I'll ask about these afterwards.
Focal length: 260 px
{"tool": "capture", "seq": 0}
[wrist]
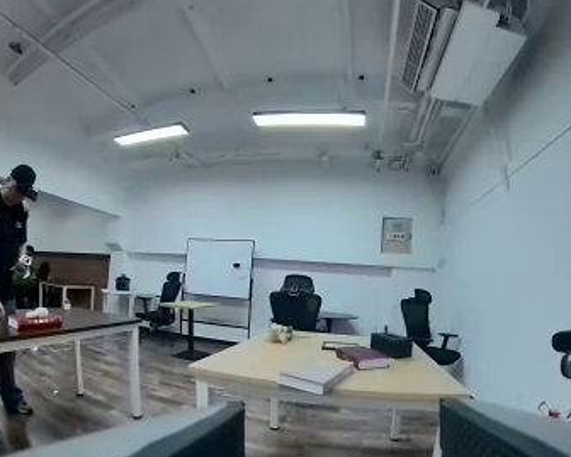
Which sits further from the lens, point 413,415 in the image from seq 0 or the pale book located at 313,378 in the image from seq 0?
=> Point 413,415 in the image from seq 0
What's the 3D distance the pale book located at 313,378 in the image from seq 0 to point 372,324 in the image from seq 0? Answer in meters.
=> 3.1 m
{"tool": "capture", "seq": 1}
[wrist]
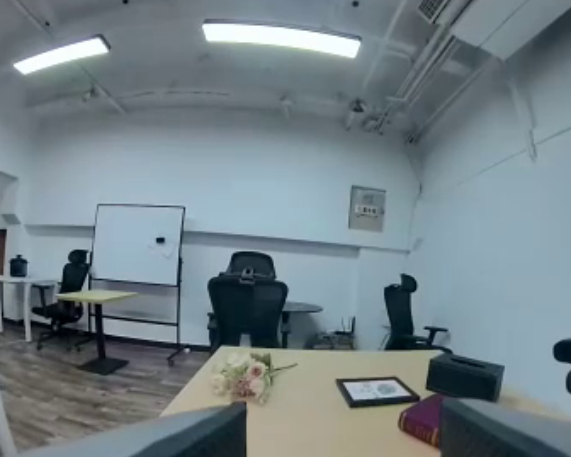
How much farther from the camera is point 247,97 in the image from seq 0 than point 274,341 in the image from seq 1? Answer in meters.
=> 1.6 m
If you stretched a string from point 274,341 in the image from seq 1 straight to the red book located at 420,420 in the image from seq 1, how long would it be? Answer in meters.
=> 1.4 m
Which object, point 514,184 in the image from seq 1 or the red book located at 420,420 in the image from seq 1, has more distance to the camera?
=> Point 514,184 in the image from seq 1
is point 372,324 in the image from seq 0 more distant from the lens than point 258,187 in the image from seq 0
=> No
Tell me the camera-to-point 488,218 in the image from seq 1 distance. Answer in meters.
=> 1.7 m
